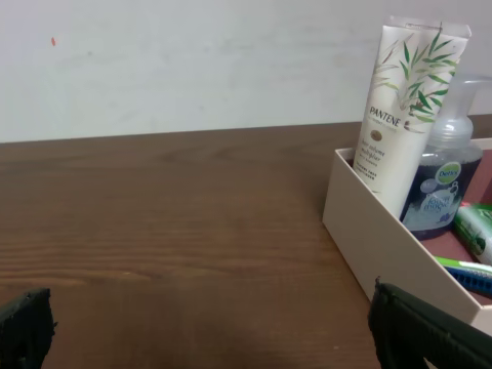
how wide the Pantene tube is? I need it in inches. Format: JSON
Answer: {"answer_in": 2.1}
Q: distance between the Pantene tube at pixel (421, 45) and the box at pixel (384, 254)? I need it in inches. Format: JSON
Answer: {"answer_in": 6.0}
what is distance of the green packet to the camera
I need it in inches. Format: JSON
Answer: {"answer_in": 12.1}
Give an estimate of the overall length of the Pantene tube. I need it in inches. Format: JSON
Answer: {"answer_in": 5.0}
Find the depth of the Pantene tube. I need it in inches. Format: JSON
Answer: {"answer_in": 9.1}
